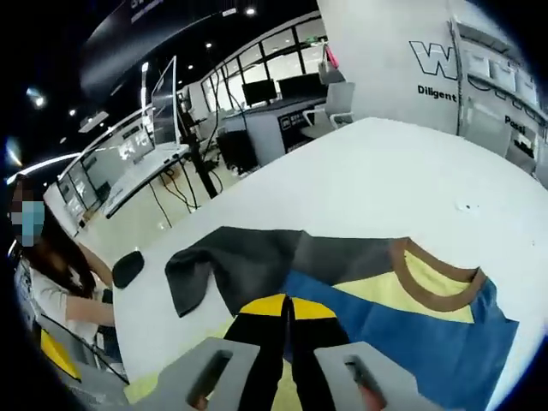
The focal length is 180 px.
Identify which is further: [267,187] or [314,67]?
[314,67]

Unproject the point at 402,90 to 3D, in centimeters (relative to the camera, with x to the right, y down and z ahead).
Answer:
(149.9, -157.2, 151.5)

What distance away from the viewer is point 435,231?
0.642ft

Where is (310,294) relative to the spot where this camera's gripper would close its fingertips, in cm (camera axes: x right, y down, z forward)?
(1.6, 2.9, 5.1)

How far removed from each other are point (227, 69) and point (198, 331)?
5813 mm

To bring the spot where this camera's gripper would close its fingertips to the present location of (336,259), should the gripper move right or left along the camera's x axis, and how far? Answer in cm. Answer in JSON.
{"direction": "right", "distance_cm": 5.1}

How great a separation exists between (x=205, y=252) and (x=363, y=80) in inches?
105.43

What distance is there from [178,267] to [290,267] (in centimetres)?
17.5

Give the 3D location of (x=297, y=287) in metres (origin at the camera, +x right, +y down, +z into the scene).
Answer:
(0.014, 0.080, 0.187)

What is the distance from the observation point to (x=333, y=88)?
167.2 cm

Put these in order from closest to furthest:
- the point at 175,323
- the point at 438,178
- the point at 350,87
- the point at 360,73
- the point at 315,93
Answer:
the point at 175,323, the point at 438,178, the point at 350,87, the point at 360,73, the point at 315,93

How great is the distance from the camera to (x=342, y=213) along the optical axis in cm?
27.0

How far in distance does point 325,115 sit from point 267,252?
6.727 feet

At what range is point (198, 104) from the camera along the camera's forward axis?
4.38 metres

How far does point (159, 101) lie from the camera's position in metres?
0.36

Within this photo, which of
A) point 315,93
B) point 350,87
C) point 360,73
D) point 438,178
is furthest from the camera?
point 315,93

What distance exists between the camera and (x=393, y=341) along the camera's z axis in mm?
115

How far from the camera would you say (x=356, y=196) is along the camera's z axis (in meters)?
0.30

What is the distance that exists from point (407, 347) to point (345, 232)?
0.17 meters

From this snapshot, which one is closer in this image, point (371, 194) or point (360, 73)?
point (371, 194)

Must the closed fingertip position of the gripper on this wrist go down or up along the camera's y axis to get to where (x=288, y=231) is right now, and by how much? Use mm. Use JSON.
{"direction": "up", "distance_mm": 31}

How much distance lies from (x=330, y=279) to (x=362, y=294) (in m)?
0.04

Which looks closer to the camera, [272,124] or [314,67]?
[272,124]

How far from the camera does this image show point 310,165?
0.42 metres

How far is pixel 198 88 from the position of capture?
13.722 feet

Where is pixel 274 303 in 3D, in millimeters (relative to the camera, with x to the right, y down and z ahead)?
(-6, 51, 94)

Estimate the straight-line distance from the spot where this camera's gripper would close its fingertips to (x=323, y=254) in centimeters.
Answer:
9.6
